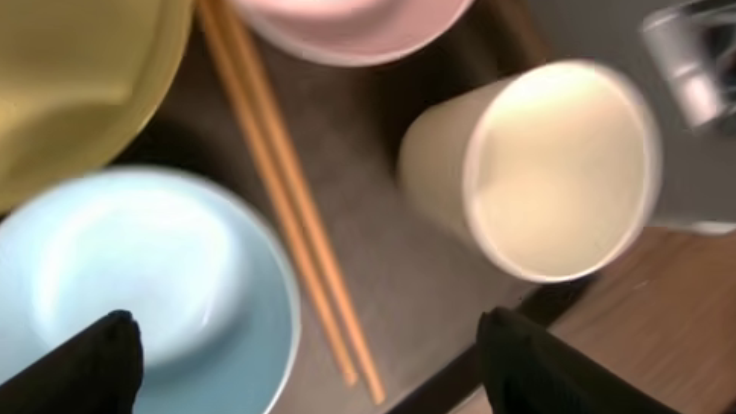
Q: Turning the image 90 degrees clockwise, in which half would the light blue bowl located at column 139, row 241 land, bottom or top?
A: Top
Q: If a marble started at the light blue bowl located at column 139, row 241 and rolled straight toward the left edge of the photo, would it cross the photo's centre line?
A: No
